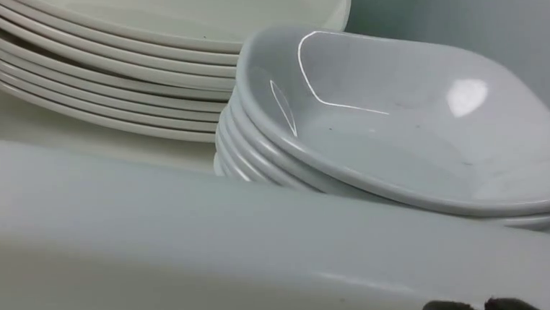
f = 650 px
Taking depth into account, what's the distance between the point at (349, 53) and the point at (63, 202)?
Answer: 188 mm.
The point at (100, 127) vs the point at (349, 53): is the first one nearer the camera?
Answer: Nope.
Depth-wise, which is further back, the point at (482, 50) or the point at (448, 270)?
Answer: The point at (482, 50).
